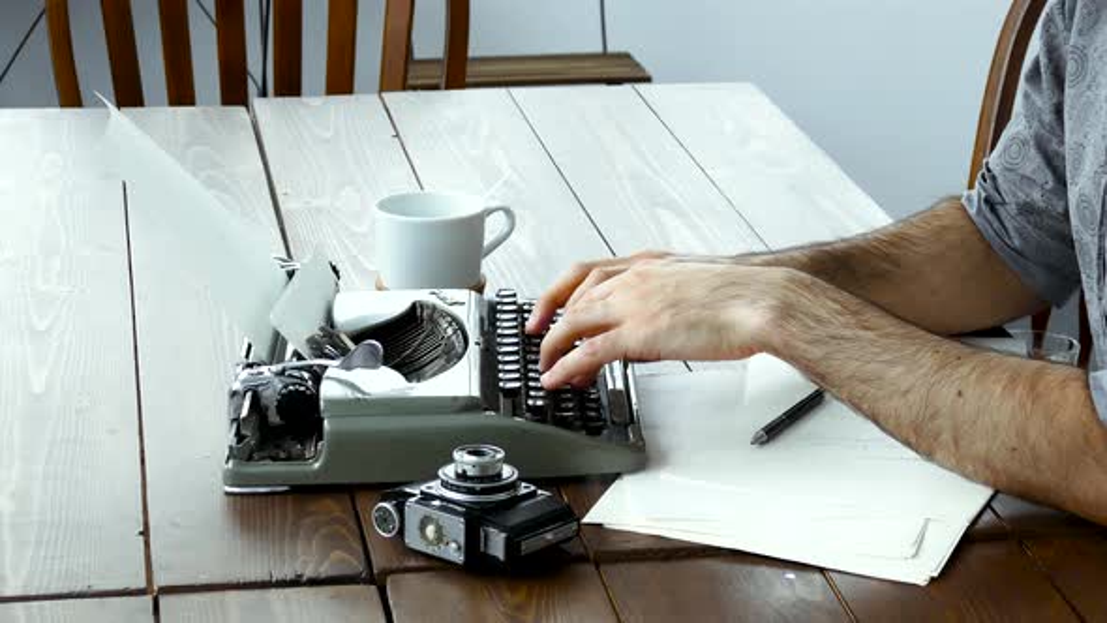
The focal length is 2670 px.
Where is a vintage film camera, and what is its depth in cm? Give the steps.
Pixel: (475, 513)
Edge pixels: (374, 509), (575, 516)
Apparent span = √((575 − 374)² + (516 − 509)²) = 201 px
Real span ≈ 12.6 cm
Distance from the camera = focal length × real span / apparent span = 2670 × 12.6 / 201 = 167.4 cm
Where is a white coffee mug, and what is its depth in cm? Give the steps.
Pixel: (434, 239)
Edge pixels: (376, 248), (515, 226)
Apparent span = √((515 − 376)² + (248 − 226)²) = 141 px
Real span ≈ 10.8 cm
Distance from the camera = focal length × real span / apparent span = 2670 × 10.8 / 141 = 204.5 cm
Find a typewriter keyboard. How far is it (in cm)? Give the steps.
Pixel: (528, 376)
Edge pixels: (494, 301), (586, 434)
Apparent span = √((586 − 494)² + (434 − 301)²) = 162 px
Real span ≈ 11.2 cm
Distance from the camera = focal length × real span / apparent span = 2670 × 11.2 / 162 = 184.6 cm
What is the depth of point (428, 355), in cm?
187.1
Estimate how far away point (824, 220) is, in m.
2.388
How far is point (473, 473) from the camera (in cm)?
167.7
